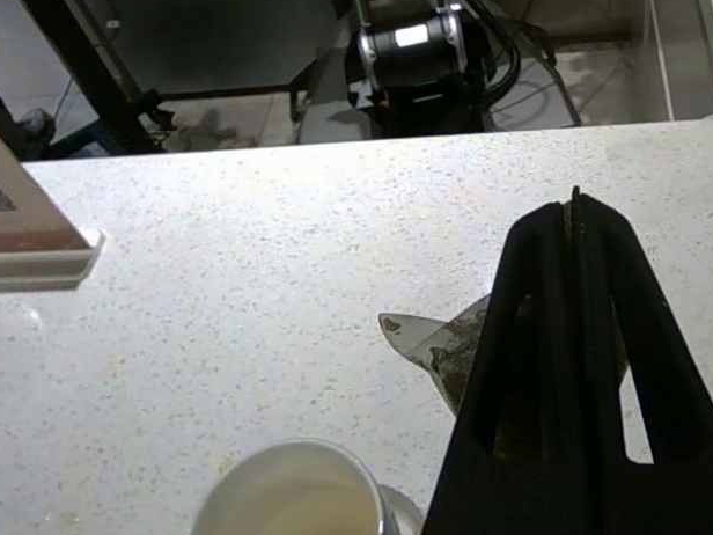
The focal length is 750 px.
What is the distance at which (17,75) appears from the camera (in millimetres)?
2274

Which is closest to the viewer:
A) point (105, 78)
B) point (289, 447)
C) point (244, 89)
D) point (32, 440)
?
point (289, 447)

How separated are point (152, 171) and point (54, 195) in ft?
0.275

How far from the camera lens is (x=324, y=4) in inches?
71.01

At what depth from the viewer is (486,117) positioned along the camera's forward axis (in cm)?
149.9

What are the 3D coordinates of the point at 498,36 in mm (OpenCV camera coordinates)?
(319, -520, 1643)

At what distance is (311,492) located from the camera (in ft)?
1.250

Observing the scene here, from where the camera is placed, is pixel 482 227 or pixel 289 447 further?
pixel 482 227

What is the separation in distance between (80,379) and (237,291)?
118 mm

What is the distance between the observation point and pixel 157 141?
1.911 meters

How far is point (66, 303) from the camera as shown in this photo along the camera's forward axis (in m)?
0.602

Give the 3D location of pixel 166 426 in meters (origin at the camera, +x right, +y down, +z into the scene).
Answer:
(-0.118, 0.102, 0.511)

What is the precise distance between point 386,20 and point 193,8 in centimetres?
63.7

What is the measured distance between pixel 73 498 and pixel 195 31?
1605 mm

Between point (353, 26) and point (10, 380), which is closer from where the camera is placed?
point (10, 380)

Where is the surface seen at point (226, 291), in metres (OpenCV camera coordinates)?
(-0.091, 0.017, 0.571)

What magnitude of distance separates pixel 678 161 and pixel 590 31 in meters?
1.449

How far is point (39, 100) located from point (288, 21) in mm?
814

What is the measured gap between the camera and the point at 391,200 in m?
0.580

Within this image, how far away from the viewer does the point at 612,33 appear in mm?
1816

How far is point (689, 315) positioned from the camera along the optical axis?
445 millimetres

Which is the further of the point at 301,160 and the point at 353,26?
the point at 353,26

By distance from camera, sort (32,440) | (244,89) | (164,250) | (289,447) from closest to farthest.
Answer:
(289,447) → (32,440) → (164,250) → (244,89)
